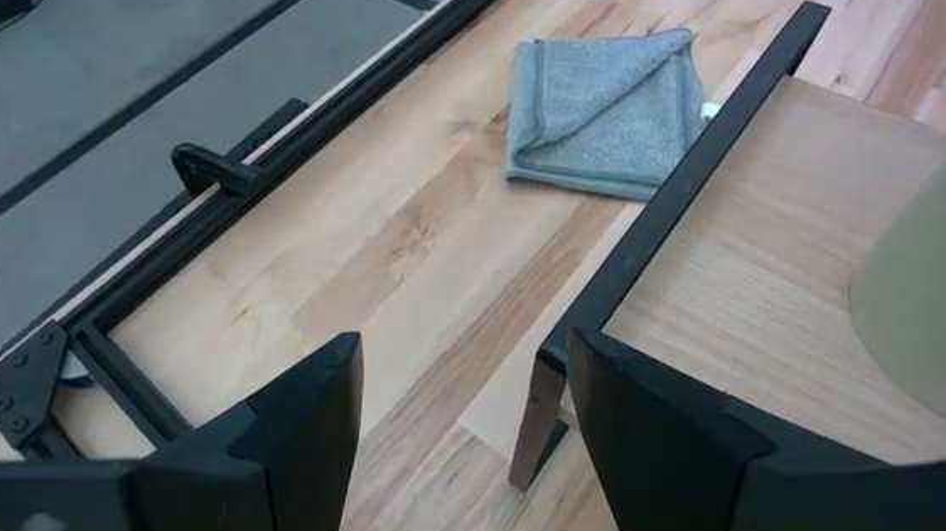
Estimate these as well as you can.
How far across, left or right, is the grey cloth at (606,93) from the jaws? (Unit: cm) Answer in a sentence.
Measured sideways from the fingers, the position of the grey cloth at (606,93) is 14.5 centimetres right.
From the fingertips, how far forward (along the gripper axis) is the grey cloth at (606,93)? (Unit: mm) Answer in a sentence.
The gripper's remaining advance to be level with the grey cloth at (606,93) is 364 millimetres.
